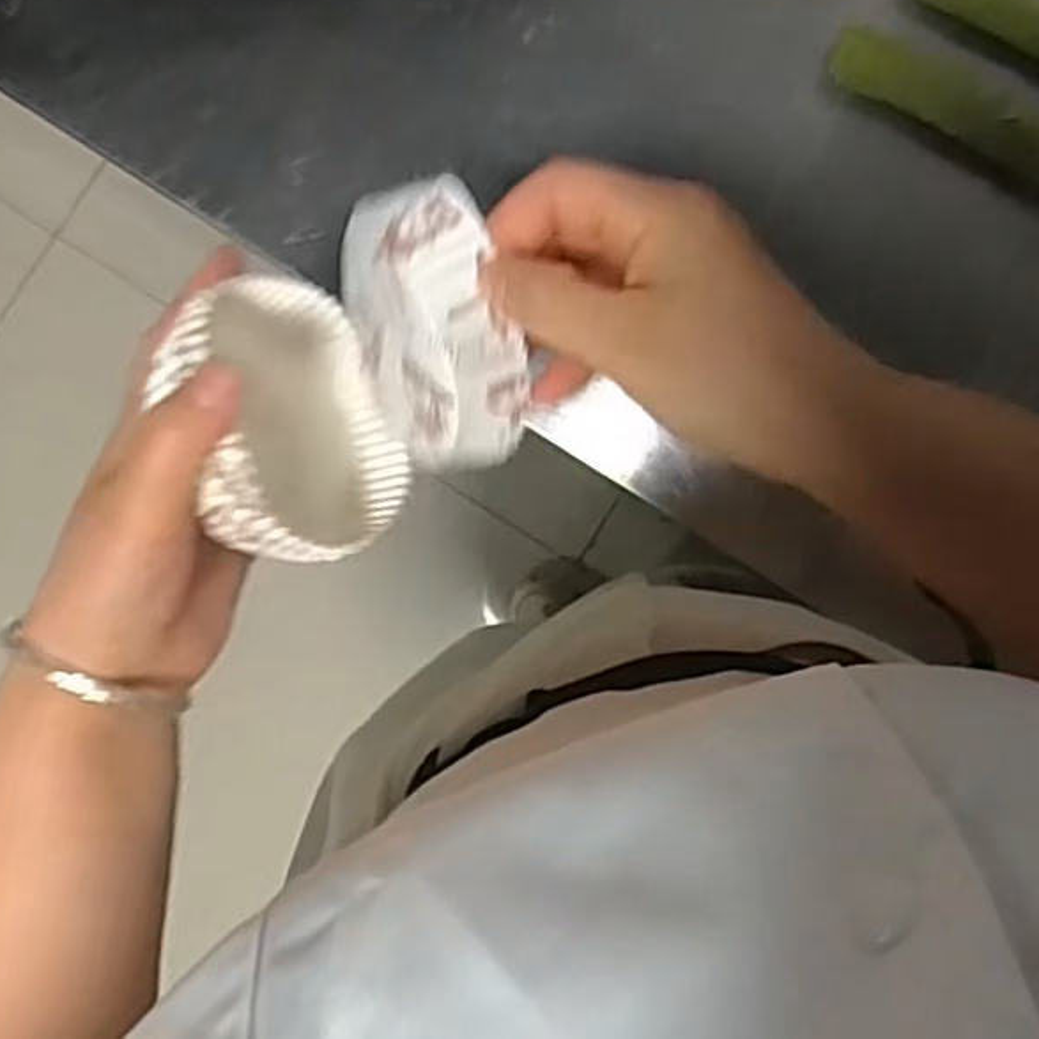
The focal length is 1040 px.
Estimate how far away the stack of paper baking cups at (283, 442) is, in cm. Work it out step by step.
Edges: (208, 287), (343, 559)
Actual size ≈ 11.4 cm
Size in the image = √((343 - 208)² + (559 - 287)²) = 304 px
Distance = focal length · actual size / size in the image = 1040 · 11.4 / 304 = 39.0 cm
